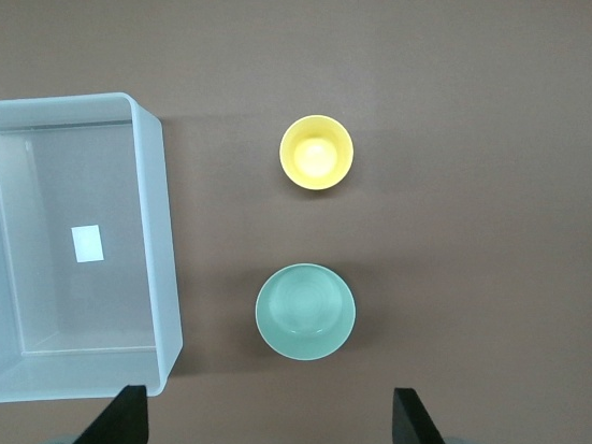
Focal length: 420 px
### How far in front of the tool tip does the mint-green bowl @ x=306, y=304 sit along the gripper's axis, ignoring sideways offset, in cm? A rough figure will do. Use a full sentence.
Along where the gripper points, the separation between its tips and the mint-green bowl @ x=306, y=304 is 38cm.

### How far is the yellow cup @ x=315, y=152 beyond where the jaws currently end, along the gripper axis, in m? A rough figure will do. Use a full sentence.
Depth-wise, along the approach, the yellow cup @ x=315, y=152 lies in front of the fingers by 0.36m.

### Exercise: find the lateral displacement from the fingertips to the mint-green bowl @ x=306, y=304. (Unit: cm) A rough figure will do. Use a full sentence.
Lining my fingers up with the mint-green bowl @ x=306, y=304 takes a sideways move of 2cm to the right.

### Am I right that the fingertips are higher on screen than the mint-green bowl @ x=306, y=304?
No.

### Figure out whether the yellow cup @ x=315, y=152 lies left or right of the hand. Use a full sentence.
The side of the gripper that the yellow cup @ x=315, y=152 is on is the right.

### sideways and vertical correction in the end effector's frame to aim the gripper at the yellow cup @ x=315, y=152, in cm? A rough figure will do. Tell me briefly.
Shift 3cm to the right and 13cm up.

